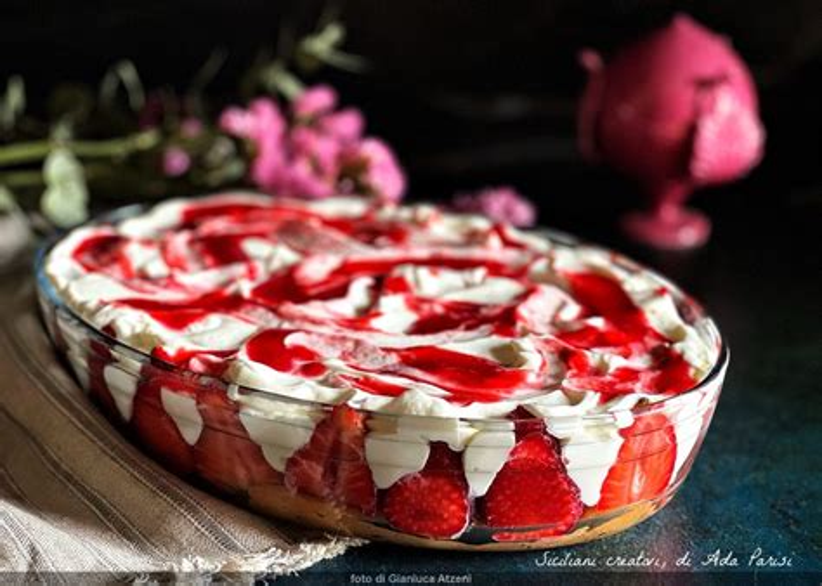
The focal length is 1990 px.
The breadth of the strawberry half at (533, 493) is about 1.3 inches.
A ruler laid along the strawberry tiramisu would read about 10.7 inches.
